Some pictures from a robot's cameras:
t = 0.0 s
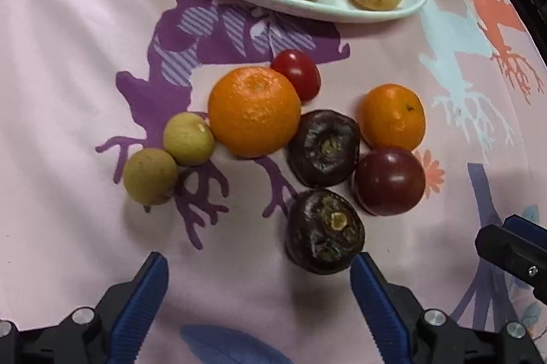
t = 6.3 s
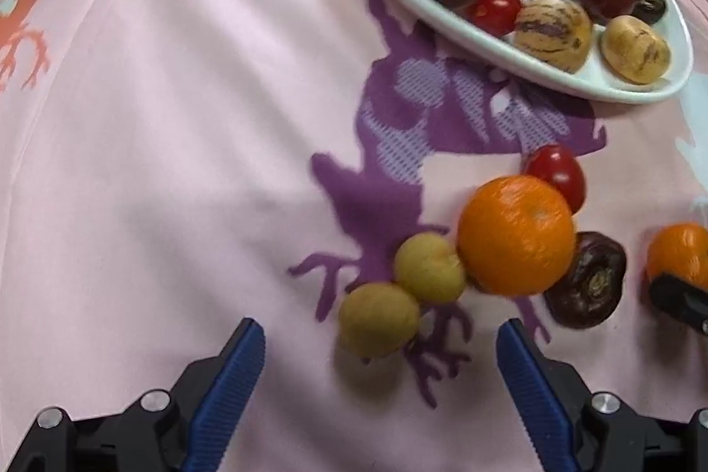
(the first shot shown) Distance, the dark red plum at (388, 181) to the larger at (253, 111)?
Close to 75 millimeters.

